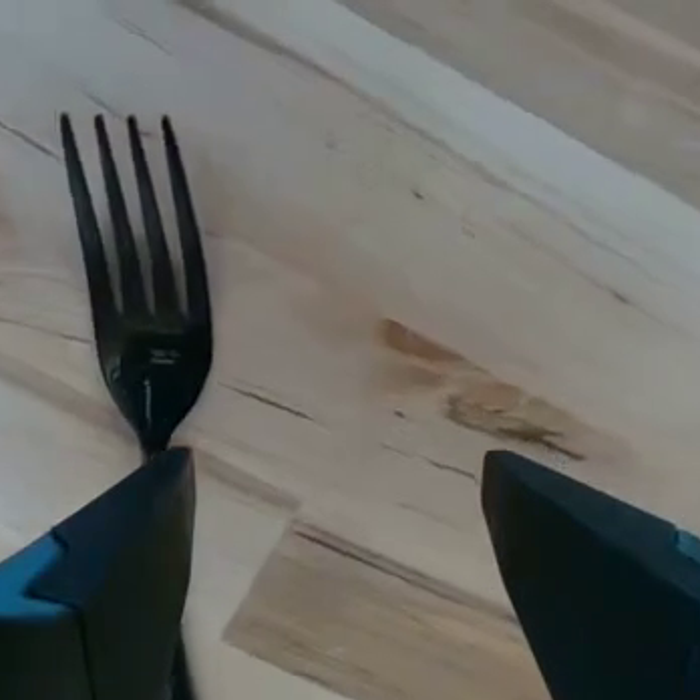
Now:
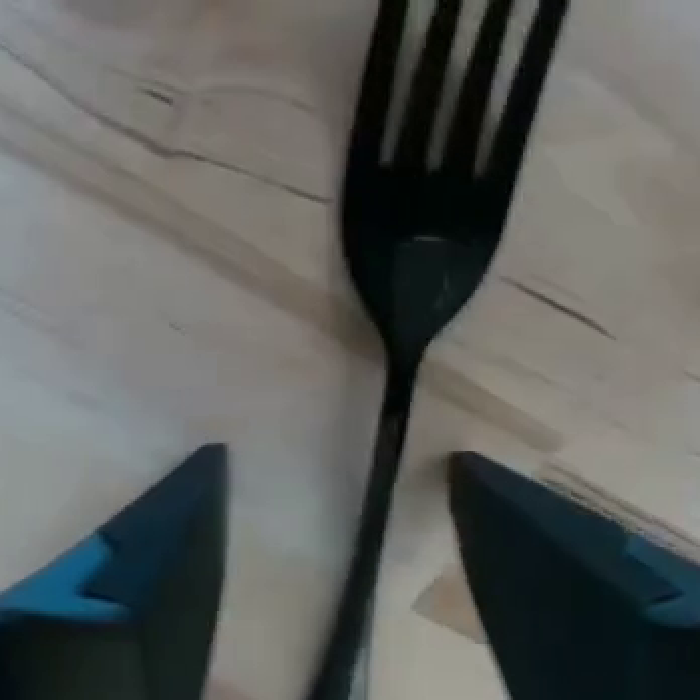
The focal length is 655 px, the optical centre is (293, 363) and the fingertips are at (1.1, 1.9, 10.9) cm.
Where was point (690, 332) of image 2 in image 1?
[375, 414]
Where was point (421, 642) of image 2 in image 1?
[235, 669]
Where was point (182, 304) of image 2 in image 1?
[7, 417]
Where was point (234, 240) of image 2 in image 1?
[34, 371]
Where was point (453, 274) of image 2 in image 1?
[183, 380]
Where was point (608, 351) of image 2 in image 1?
[315, 432]
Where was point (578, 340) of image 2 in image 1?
[291, 426]
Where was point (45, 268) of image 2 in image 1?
out of view
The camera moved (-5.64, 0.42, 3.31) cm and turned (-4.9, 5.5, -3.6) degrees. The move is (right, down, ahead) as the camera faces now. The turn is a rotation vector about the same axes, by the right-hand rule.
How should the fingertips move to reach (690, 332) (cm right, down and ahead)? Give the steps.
Match in image 1: (375, 414)
Lens distortion: small
Corrected for the turn = (375, 414) rotated by (4.9, -5.5, 3.6) degrees = (310, 361)
Parallax in x = 310 - 690 = -380 px
Pixels from centre = 310 - 293 = 17 px
Depth = (focal length * move right - pixels from centre * move ahead) / parallax = (655 * (-5.64) - 17 * 3.31) / (-380) = (-3694.2 - 56.27) / (-380) = -3750.47 / (-380) = 9.9 cm
Right of the camera = (x - centre x) * depth / focal length = (690 - 293) * 9.9 / 655 = 6.0 cm
Down from the camera = (y - centre y) * depth / focal length = (332 - 363) * 9.9 / 655 = -0.5 cm
From the fingertips = (right, down, depth) - fingertips = (6.0, -0.5, 9.9) - (1.1, 1.9, 10.9) = (4.9, -2.4, -1.0) cm
Would closing now pinch that exact spot? no
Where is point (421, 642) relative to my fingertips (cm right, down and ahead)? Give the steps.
Match in image 1: (235, 669)
Lens distortion: small
Corrected for the turn = (235, 669) rotated by (4.9, -5.5, 3.6) degrees = (157, 601)
Parallax in x = 157 - 421 = -264 px
Pixels from centre = 157 - 293 = -136 px
Depth = (focal length * move right - pixels from centre * move ahead) / parallax = (655 * (-5.64) - (-136) * 3.31) / (-264) = (-3694.2 - (-450.16)) / (-264) = -3244.04 / (-264) = 12.3 cm
Right of the camera = (x - centre x) * depth / focal length = (421 - 293) * 12.3 / 655 = 2.4 cm
Down from the camera = (y - centre y) * depth / focal length = (642 - 363) * 12.3 / 655 = 5.2 cm
From the fingertips = (right, down, depth) - fingertips = (2.4, 5.2, 12.3) - (1.1, 1.9, 10.9) = (1.3, 3.3, 1.4) cm
Would closing now pinch that exact spot? no
